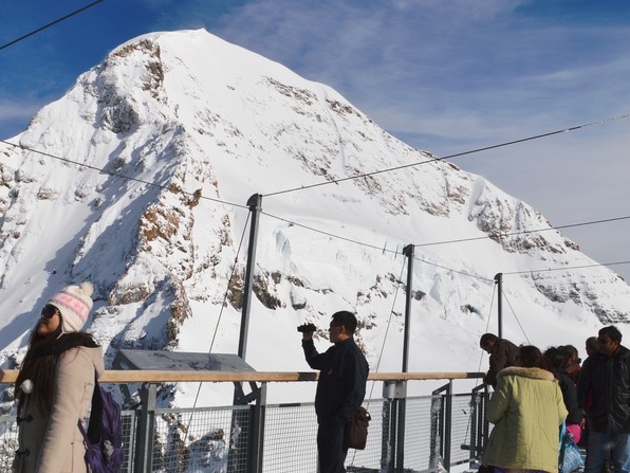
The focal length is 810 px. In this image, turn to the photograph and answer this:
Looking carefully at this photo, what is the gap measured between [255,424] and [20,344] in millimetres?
53379

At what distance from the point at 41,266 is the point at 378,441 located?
68377mm

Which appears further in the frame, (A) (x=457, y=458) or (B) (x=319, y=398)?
(A) (x=457, y=458)

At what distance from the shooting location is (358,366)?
19.9 feet

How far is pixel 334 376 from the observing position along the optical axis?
610 cm

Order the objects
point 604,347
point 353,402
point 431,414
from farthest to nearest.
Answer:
point 431,414, point 604,347, point 353,402

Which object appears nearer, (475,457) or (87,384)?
(87,384)

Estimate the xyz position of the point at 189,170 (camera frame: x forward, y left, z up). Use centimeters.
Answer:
(7326, 1149, 600)

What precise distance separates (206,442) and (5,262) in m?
74.0

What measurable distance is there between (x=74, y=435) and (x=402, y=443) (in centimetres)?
531

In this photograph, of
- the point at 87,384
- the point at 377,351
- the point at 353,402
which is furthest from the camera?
the point at 377,351

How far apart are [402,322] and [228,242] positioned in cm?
1730

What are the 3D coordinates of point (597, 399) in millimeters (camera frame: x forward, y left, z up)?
(7200, -2475, -1428)

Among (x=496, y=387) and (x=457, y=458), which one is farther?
(x=457, y=458)

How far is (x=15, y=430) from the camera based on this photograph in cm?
474

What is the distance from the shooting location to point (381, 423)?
800cm

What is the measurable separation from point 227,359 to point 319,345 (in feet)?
187

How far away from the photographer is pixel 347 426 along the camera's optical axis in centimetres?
617

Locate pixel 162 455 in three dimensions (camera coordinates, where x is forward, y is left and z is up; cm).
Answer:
(554, 106, -151)

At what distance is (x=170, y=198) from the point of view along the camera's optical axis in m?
67.5

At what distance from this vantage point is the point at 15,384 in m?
3.71

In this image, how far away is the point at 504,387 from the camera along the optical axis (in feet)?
20.1

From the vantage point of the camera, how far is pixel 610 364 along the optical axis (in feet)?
23.7
